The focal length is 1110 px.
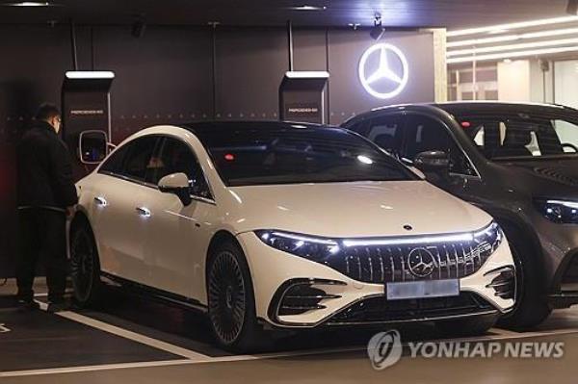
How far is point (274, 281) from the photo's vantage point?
22.8 ft

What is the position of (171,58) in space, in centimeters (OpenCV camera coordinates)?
(-142, -162, 1341)

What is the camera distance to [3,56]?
12594 mm

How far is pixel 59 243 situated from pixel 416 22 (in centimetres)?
604

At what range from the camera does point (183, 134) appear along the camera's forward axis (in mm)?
8578

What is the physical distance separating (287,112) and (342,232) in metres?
6.68

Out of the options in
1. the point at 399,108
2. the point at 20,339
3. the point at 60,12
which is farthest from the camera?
the point at 60,12

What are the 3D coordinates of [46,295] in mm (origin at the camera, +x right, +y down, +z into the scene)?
(-2421, 1040, 11055)

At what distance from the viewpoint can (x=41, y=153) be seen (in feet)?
31.6

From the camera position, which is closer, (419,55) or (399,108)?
(399,108)

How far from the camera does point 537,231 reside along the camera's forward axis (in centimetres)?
805

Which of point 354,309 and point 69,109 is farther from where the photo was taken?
point 69,109

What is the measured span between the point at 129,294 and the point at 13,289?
3.22 metres

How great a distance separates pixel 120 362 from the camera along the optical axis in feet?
24.1

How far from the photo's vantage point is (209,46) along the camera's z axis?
1360cm

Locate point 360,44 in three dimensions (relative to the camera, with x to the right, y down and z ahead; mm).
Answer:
(931, -1911, 14344)

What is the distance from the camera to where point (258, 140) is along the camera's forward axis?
8.43 m

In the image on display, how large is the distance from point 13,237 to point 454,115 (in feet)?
19.1

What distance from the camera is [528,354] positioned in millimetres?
7391

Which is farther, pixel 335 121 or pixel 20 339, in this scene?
pixel 335 121

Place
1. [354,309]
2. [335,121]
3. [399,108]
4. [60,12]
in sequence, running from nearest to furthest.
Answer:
[354,309], [399,108], [60,12], [335,121]

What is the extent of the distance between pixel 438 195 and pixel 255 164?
1.36 metres

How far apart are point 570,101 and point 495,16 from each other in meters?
10.2
